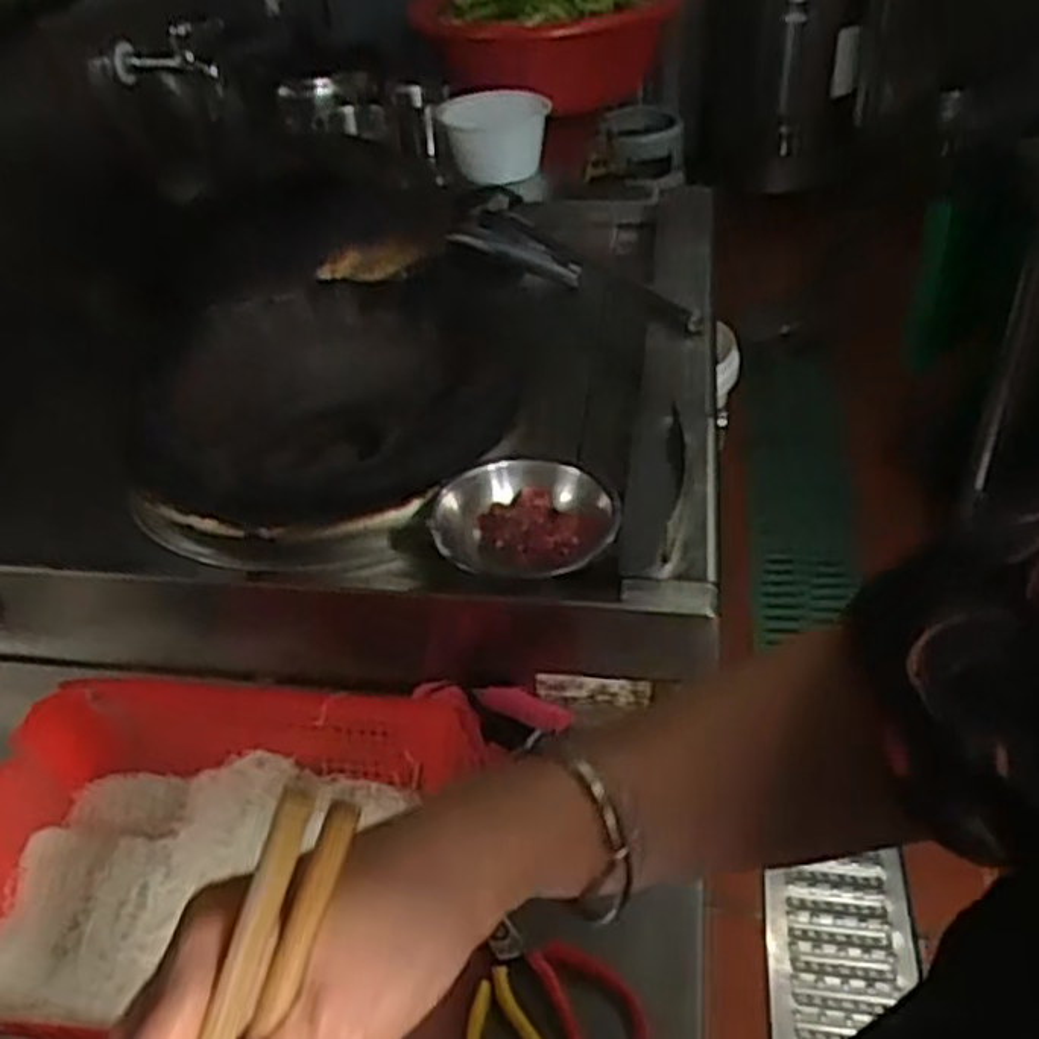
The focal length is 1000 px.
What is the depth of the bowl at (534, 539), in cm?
88.7
